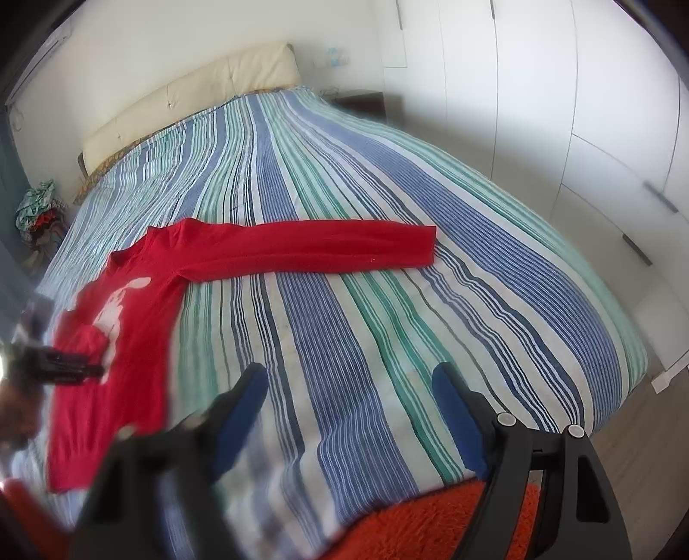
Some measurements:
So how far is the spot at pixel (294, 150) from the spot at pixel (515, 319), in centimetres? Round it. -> 60 centimeters
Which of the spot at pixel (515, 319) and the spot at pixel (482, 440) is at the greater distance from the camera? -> the spot at pixel (515, 319)
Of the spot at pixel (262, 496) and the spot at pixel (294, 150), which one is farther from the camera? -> the spot at pixel (294, 150)
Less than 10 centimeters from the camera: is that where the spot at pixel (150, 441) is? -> yes
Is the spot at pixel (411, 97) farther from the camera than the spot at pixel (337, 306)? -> yes
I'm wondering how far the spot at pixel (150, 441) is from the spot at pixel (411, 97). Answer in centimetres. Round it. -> 186 centimeters
